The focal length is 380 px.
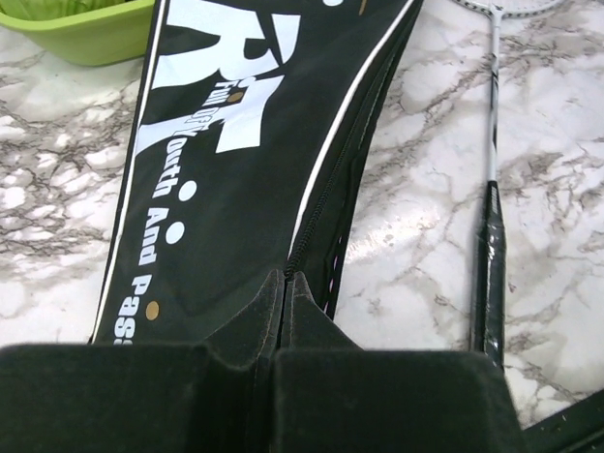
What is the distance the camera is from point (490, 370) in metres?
0.033

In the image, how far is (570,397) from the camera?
322 millimetres

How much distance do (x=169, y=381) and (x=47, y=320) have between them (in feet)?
1.186

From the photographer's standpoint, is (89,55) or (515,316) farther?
(89,55)

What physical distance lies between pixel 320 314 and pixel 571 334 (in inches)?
13.55

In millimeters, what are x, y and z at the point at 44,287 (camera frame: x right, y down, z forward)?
(-225, 54, 328)

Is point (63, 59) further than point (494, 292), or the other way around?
point (63, 59)

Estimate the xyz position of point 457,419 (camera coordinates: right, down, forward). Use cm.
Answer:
(1.2, 1.5, 3.0)

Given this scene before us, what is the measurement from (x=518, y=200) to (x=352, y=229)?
168 mm

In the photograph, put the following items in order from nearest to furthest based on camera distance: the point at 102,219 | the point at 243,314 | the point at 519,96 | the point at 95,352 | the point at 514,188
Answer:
the point at 95,352 < the point at 243,314 < the point at 102,219 < the point at 514,188 < the point at 519,96

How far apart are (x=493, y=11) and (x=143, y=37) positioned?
0.370 meters

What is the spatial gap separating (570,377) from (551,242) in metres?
0.121

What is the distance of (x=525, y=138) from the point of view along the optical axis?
386 millimetres

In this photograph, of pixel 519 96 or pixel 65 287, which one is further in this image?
pixel 519 96

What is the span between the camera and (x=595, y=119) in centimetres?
39.5

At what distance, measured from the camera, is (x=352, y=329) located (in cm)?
33.0

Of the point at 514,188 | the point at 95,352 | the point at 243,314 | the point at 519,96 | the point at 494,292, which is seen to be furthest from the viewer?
the point at 519,96

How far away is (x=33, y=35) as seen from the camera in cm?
31.5

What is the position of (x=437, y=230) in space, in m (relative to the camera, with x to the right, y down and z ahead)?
(0.128, 0.004, 0.356)

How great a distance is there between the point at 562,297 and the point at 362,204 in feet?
0.669

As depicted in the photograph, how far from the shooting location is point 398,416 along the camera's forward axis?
30 mm

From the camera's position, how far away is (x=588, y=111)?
397mm

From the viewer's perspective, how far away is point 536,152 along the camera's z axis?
382mm
